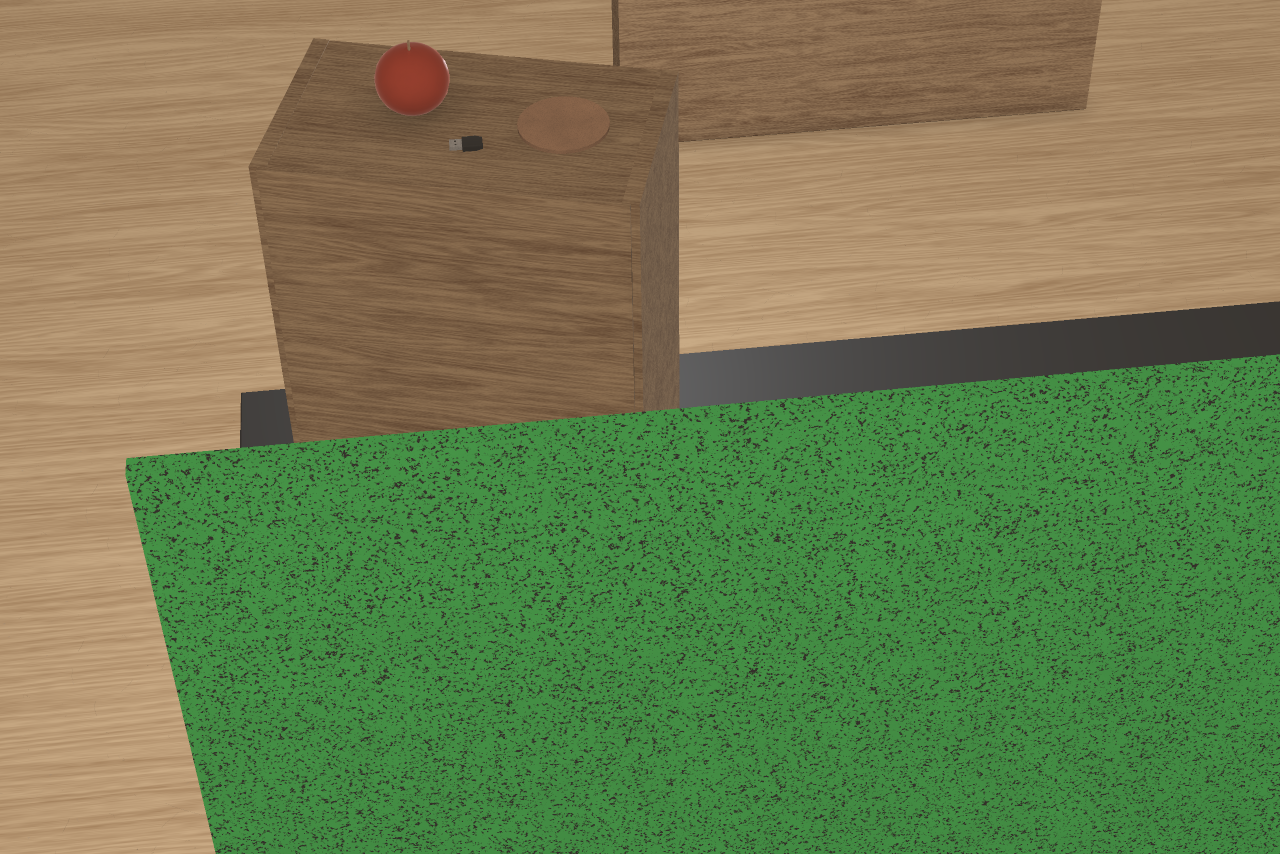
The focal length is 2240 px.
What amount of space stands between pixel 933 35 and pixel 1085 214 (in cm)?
43.8

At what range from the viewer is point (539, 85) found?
2.193m

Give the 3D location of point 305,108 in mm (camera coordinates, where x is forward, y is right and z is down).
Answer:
(2170, -324, -308)

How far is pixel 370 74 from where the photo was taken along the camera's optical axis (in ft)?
7.255

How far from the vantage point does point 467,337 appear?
2.196 meters

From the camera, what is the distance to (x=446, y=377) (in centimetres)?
223.8

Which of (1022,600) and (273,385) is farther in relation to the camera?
(273,385)

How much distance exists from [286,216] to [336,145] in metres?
0.083

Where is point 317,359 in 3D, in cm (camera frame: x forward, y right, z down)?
(225.3, -32.4, -6.8)

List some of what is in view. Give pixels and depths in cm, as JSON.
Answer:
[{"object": "plug", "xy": [466, 143], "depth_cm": 211.3}]

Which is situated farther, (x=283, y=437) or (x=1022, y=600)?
(x=283, y=437)

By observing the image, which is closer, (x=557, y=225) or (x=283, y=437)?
(x=557, y=225)

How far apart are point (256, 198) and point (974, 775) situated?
0.935m

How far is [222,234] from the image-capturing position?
13.363 feet

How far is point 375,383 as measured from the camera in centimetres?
226.1

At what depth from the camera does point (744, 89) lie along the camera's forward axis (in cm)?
419.1

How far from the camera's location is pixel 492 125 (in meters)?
2.146

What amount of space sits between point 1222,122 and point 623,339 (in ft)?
8.045
